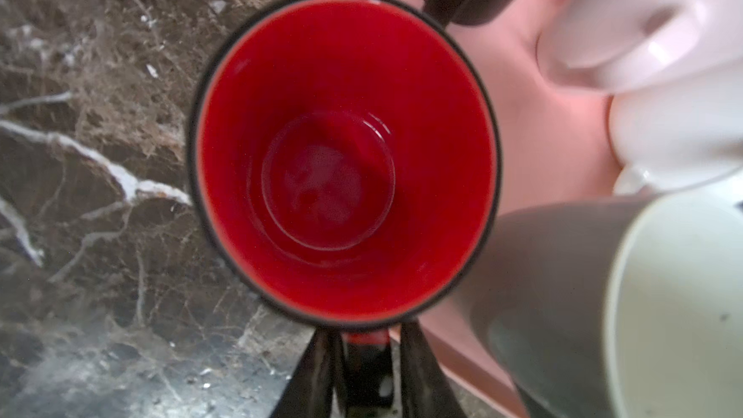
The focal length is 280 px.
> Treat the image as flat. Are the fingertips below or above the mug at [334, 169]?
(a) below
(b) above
a
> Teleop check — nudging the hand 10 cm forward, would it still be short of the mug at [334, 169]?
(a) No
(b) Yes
a
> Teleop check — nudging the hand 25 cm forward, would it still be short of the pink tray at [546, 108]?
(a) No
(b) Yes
a
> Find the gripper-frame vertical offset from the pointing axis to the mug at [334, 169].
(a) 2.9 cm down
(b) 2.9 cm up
b
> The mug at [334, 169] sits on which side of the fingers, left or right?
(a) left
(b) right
a
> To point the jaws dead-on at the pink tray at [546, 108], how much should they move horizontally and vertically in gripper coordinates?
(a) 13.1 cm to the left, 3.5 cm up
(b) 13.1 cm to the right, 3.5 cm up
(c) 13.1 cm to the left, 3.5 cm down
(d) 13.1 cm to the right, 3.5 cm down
b
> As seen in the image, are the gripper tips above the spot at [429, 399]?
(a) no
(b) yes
b
